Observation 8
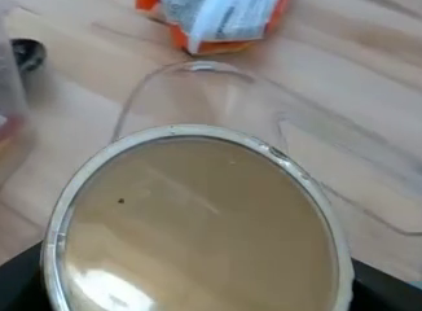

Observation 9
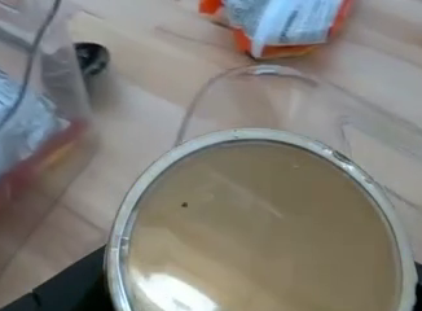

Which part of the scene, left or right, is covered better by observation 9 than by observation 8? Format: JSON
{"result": "left"}
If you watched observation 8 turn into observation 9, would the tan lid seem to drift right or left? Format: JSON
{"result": "right"}
